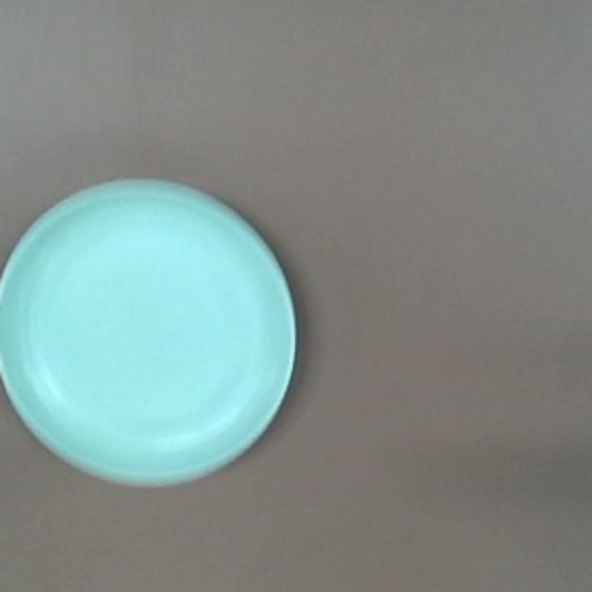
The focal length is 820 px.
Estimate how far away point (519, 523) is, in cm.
57.5
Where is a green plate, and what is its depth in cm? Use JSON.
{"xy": [144, 331], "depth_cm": 55.2}
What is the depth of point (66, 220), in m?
0.53
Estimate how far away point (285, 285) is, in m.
0.53
